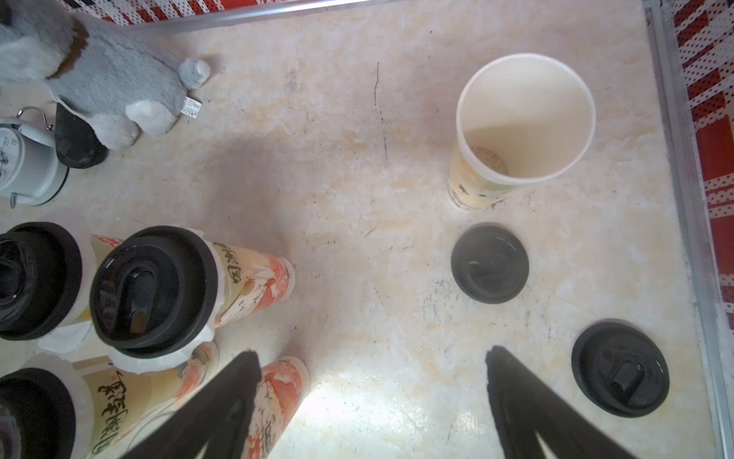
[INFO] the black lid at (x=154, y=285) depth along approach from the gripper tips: 8.1 centimeters
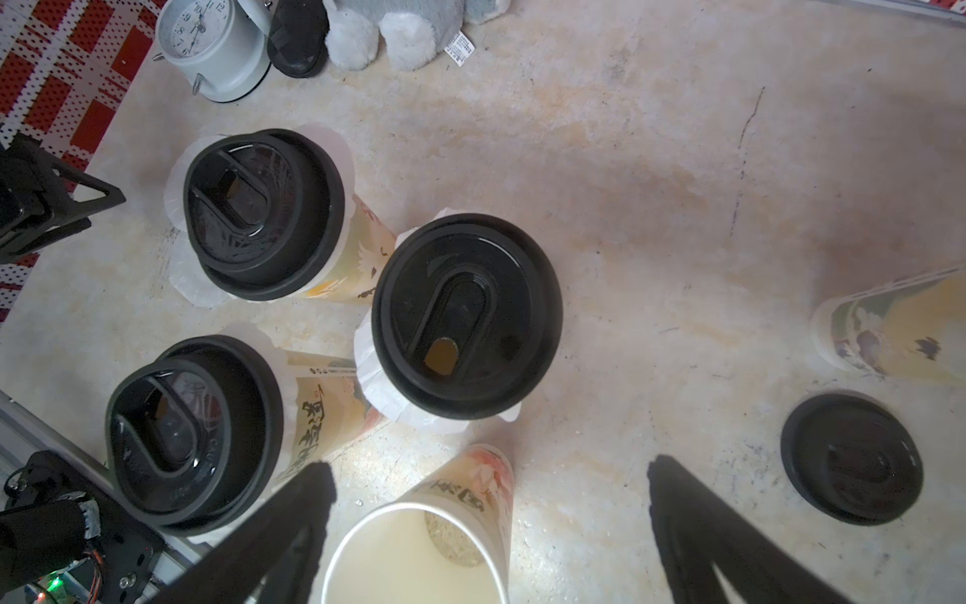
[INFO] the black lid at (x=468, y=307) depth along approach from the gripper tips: 6.8 centimeters
